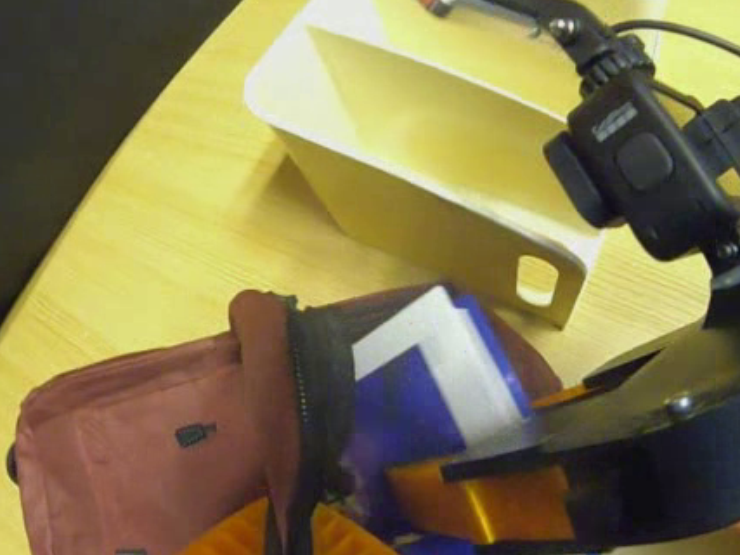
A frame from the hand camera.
The spot at pixel [416, 267] lies at roughly eighteen inches from the camera.
The range offset of the spot at pixel [229, 52] beyond the spot at pixel [650, 136] is nineteen inches.
Of the spot at pixel [203, 156] and the spot at pixel [40, 70], the more remote from the camera is the spot at pixel [203, 156].
